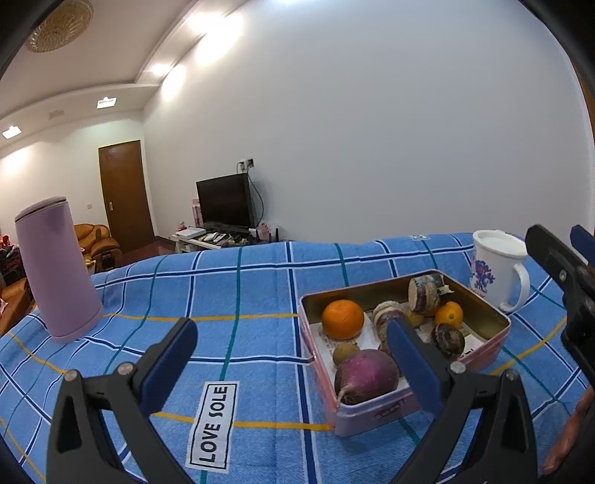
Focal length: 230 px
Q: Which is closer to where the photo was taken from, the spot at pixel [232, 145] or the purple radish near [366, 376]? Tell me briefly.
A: The purple radish near [366, 376], it seems.
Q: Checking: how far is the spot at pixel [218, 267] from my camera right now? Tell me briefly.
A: Looks like 34.3 cm.
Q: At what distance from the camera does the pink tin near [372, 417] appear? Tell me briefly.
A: Close to 12.0 cm.
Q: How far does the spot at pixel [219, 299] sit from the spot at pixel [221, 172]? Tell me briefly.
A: Around 199.5 cm.
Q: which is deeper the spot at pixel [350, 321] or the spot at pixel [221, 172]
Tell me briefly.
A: The spot at pixel [221, 172].
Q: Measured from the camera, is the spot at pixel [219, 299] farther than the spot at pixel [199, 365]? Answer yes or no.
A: yes
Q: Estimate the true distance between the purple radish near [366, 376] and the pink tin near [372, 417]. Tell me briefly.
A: My estimate is 3.2 cm.
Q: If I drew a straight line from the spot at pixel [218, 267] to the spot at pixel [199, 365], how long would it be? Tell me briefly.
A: I get 16.5 cm.
